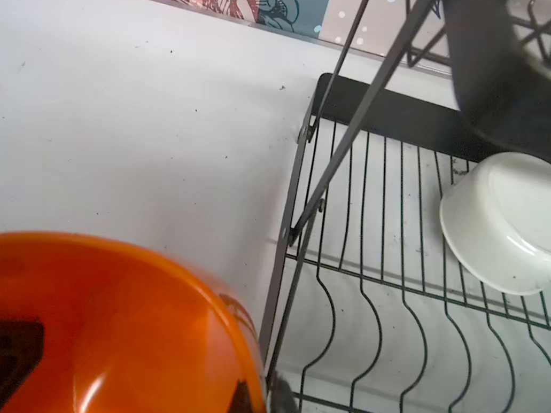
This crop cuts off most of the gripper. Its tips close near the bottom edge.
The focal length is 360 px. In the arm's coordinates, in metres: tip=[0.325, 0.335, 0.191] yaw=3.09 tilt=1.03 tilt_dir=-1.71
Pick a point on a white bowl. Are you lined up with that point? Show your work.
White bowl: at (519, 220)
Spot straight below the gripper: (258, 398)
Error right in the image ≈ 0.216 m
Error up in the image ≈ 0.121 m
Image right, in the arm's axes = (cos(yaw), sin(yaw)) = (cos(3.09), sin(3.09)) = (-0.999, 0.052)
Image up, in the arm's axes = (-sin(yaw), cos(yaw)) = (-0.052, -0.999)
Move = error right × image right + error up × image up = 0.216 × (-0.999, 0.052) + 0.121 × (-0.052, -0.999) = (-0.222, -0.110) m
Goal = tip + move = (0.325, 0.335) + (-0.222, -0.110) = (0.103, 0.225) m
Length of the move = √((-0.222)² + (-0.110)²) = 0.248 m
Lined up (within 0.02 m)? 0.248 ≥ 0.02, so no
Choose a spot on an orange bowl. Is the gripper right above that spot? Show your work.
Orange bowl: at (84, 378)
Spot straight below the gripper: (258, 398)
Error right in the image ≈ -0.064 m
Error up in the image ≈ 0.012 m
Image right, in the arm's axes = (cos(yaw), sin(yaw)) = (cos(3.09), sin(3.09)) = (-0.999, 0.052)
Image up, in the arm's axes = (-sin(yaw), cos(yaw)) = (-0.052, -0.999)
Move = error right × image right + error up × image up = -0.064 × (-0.999, 0.052) + 0.012 × (-0.052, -0.999) = (0.063, -0.015) m
Goal = tip + move = (0.325, 0.335) + (0.063, -0.015) = (0.388, 0.320) m
Length of the move = √(0.063² + (-0.015)²) = 0.065 m
Lined up (within 0.02 m)? 0.065 ≥ 0.02, so no
